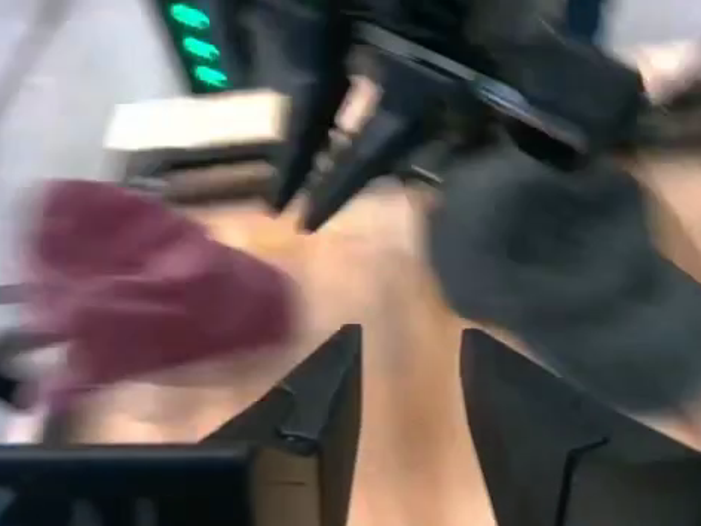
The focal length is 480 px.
how far between the surface at (187, 119) and the surface at (189, 395)
A rough figure will do. Spell it out.
thirty-one centimetres
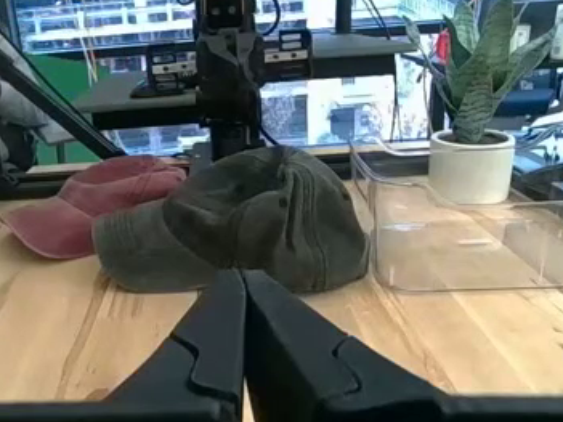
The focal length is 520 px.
how far between the surface at (461, 297) and the surface at (449, 73)
A rough figure will do. Spell it out.
thirty centimetres
